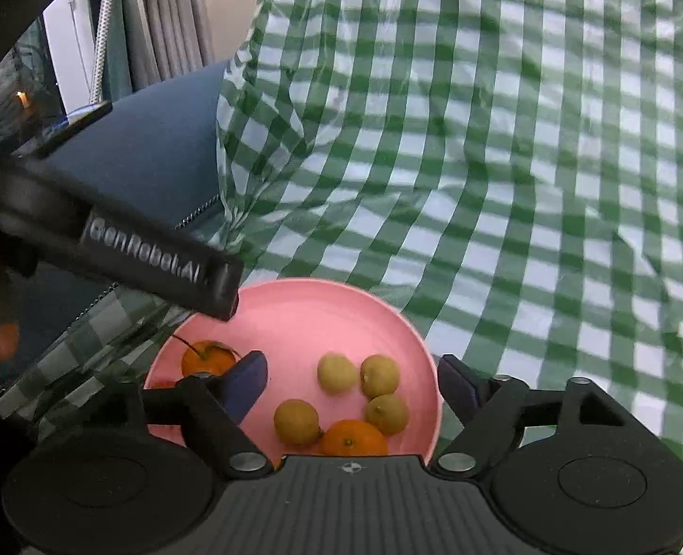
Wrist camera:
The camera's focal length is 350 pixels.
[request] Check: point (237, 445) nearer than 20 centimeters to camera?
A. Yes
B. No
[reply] A
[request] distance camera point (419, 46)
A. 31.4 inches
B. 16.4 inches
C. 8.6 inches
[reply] B
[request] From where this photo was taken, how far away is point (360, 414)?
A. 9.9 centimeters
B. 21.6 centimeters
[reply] B
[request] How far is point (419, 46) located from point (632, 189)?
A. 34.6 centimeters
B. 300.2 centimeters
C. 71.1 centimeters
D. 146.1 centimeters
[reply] A
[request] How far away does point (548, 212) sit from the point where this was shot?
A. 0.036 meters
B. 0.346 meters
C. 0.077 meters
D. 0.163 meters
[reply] B
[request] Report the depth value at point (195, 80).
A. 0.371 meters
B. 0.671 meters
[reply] A
